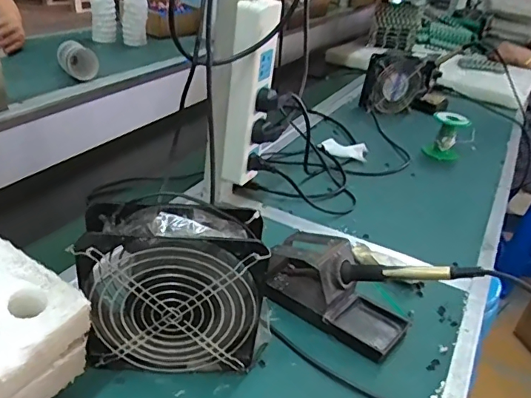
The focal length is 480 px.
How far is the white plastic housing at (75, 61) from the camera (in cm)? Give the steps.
Edges: (57, 48), (98, 73)
Real span ≈ 10.8 cm
Span in the image = √((98 - 57)² + (73 - 48)²) = 48 px
Distance = focal length × real span / span in the image = 480 × 10.8 / 48 = 108.0 cm
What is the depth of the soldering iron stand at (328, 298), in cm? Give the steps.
Edges: (272, 247), (407, 329)
Real span ≈ 16.8 cm
Span in the image = √((407 - 272)² + (329 - 247)²) = 158 px
Distance = focal length × real span / span in the image = 480 × 16.8 / 158 = 51.0 cm
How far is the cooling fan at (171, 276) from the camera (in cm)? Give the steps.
Edges: (71, 251), (270, 252)
Real span ≈ 17.3 cm
Span in the image = √((270 - 71)² + (252 - 251)²) = 199 px
Distance = focal length × real span / span in the image = 480 × 17.3 / 199 = 41.7 cm
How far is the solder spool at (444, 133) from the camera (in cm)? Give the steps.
Edges: (454, 112), (438, 160)
Real span ≈ 9.5 cm
Span in the image = √((454 - 438)² + (160 - 112)²) = 51 px
Distance = focal length × real span / span in the image = 480 × 9.5 / 51 = 89.4 cm
